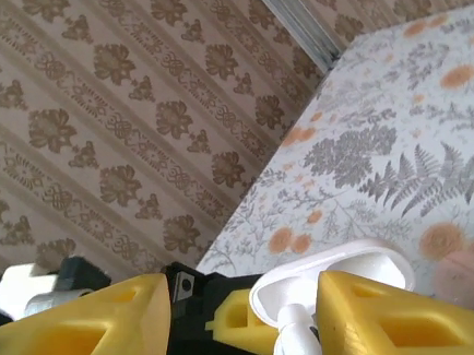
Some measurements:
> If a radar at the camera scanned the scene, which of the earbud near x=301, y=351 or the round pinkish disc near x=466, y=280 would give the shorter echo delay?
the earbud
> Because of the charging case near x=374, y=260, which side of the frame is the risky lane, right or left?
right
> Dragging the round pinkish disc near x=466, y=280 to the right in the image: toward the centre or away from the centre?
away from the centre
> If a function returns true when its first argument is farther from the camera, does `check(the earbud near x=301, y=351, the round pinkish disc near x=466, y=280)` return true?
no
